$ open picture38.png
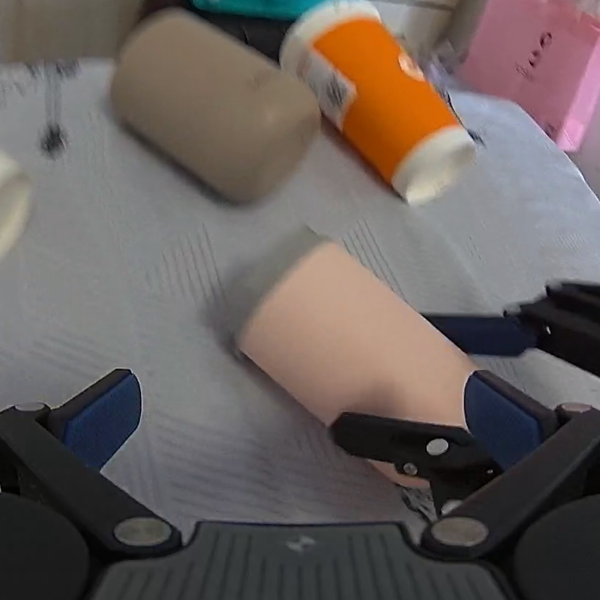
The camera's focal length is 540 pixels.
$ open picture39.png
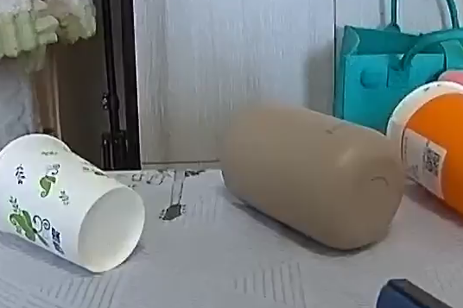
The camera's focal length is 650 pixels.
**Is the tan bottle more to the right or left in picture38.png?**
left

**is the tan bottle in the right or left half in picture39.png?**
right

